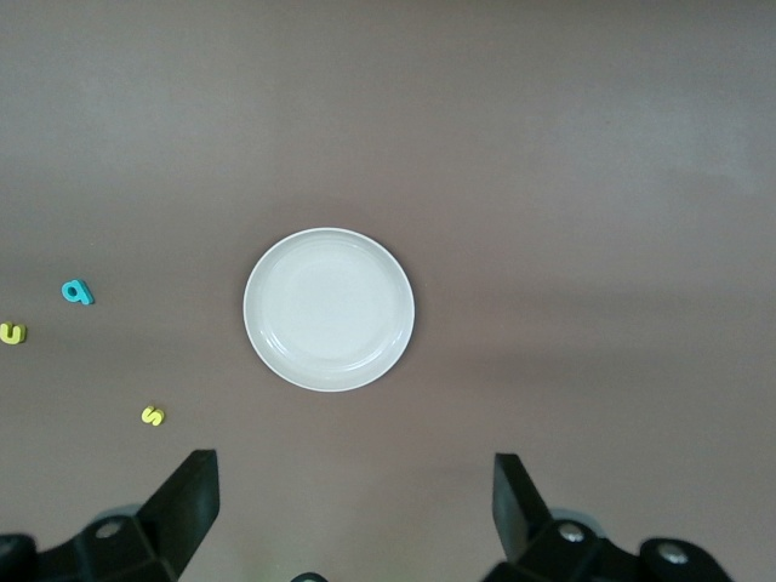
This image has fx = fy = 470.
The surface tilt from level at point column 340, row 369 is 22°.
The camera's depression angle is 77°.
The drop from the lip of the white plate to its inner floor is 19mm.
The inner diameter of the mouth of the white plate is 188mm.
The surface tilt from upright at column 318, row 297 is 89°.
